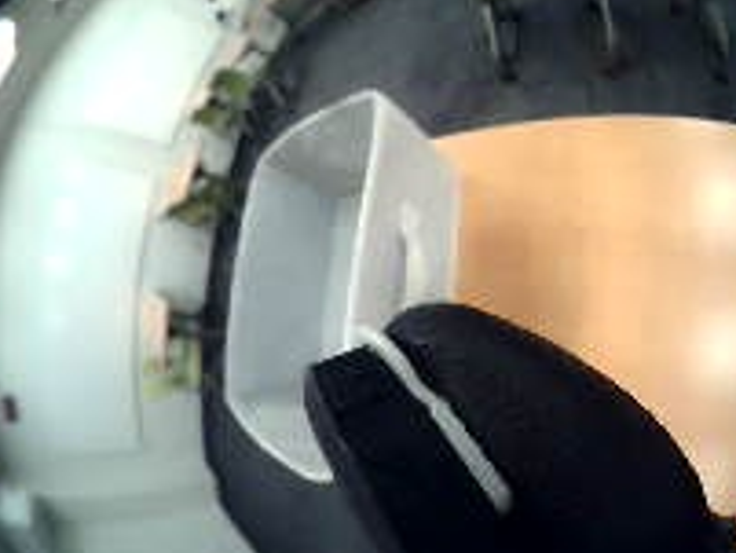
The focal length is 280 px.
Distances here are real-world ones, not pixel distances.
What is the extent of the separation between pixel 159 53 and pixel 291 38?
1517 millimetres

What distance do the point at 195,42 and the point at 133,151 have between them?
1.441 meters

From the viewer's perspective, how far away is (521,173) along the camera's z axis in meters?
0.292

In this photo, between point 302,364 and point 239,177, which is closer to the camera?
point 302,364

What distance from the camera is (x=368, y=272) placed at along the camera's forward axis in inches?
7.96

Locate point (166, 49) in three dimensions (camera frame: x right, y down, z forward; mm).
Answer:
(-2105, -2342, 1977)

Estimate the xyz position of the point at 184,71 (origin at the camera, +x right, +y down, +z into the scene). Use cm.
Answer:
(-191.7, -212.4, 217.5)

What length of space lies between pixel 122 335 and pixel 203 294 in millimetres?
865

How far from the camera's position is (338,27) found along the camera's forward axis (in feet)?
6.830

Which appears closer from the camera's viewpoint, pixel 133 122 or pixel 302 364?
pixel 302 364

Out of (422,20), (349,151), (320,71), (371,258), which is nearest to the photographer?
(371,258)

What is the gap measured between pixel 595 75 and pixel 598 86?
67 millimetres

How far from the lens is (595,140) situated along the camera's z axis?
0.772 ft

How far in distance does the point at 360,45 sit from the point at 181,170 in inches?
65.66

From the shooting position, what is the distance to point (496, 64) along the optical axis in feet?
3.289

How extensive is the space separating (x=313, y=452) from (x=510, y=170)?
0.367 metres

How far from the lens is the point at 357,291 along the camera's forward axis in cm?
19.5

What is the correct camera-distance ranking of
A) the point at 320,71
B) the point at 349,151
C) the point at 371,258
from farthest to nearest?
the point at 320,71
the point at 349,151
the point at 371,258

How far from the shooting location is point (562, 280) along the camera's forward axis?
0.252m

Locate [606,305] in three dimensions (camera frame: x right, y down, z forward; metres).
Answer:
(0.228, 0.030, 0.220)

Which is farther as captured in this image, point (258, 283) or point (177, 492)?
point (177, 492)

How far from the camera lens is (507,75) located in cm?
101.8

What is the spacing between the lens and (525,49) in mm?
992
